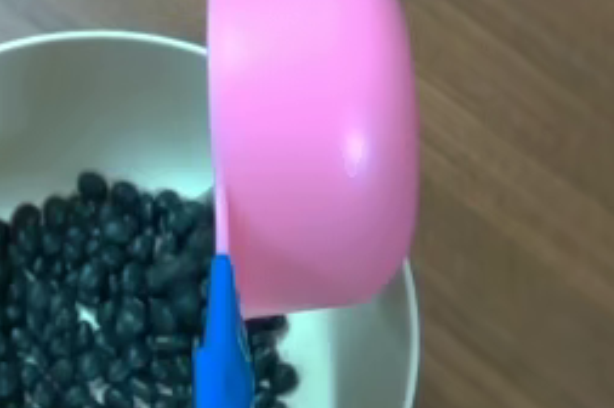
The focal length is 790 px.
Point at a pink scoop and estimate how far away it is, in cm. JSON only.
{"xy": [311, 98], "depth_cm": 12.5}
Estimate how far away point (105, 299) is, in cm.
26.1
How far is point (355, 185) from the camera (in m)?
0.127
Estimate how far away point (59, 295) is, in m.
0.260
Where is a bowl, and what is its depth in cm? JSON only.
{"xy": [64, 105], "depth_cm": 24.8}
